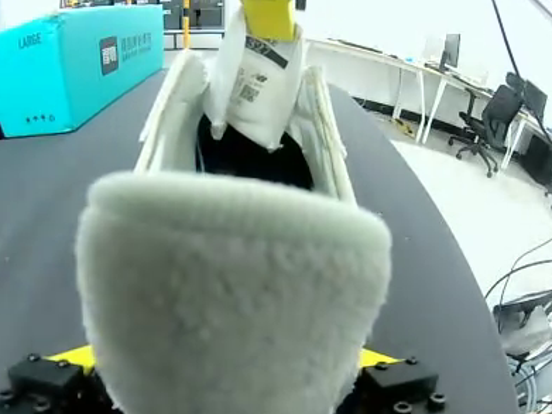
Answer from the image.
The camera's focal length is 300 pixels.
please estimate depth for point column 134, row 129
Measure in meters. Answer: 0.310 meters
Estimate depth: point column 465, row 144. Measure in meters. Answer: 2.962 meters
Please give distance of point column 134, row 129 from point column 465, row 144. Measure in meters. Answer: 3.663 meters
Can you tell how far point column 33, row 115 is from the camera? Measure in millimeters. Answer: 271 millimeters
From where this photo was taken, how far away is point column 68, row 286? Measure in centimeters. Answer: 13.5 centimeters
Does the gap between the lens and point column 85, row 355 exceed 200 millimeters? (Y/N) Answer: N
